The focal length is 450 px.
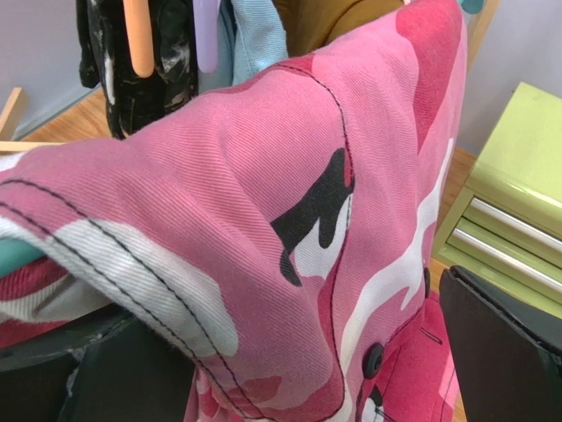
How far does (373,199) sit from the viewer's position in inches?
7.01

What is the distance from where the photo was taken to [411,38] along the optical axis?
21.2 cm

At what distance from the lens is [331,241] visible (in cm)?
15.7

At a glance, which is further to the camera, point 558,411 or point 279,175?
point 279,175

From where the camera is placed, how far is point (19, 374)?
6.5 centimetres

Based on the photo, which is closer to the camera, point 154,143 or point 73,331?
point 73,331

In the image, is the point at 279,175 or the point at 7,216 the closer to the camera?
the point at 7,216

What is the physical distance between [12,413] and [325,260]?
108 millimetres

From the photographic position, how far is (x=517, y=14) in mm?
528

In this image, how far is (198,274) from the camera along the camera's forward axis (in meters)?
0.11

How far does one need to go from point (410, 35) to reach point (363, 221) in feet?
0.33

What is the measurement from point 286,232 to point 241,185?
0.076 ft

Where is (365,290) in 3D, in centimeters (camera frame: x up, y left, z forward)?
(-3.4, -3.6, 18.5)

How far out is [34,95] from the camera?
742mm

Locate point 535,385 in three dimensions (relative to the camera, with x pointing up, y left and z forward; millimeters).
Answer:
(-32, -47, 77)

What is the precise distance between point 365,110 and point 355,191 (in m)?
0.03

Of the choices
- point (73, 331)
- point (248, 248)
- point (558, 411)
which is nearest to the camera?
point (558, 411)

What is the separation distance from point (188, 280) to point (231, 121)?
0.162 feet

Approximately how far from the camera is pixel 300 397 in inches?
4.92

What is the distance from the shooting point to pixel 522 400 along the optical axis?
0.08 m

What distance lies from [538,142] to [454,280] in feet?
1.31

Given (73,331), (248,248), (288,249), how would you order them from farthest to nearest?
(288,249) > (248,248) > (73,331)

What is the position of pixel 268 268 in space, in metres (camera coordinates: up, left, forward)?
(-0.015, 0.003, 0.117)
